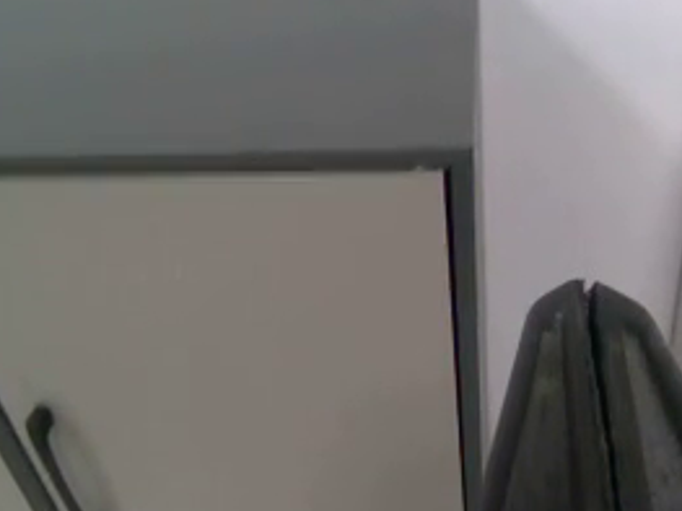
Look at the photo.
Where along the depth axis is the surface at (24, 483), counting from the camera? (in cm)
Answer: That's 52.8 centimeters.
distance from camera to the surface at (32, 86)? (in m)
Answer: Looks like 0.473 meters.
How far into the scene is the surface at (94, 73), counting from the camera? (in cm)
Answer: 47.9 centimeters or so.
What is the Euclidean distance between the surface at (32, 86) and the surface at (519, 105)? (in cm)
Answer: It's about 33.6 centimeters.
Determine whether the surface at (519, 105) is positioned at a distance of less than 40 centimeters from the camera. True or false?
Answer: False.
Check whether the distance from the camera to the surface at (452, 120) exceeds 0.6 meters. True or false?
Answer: False.
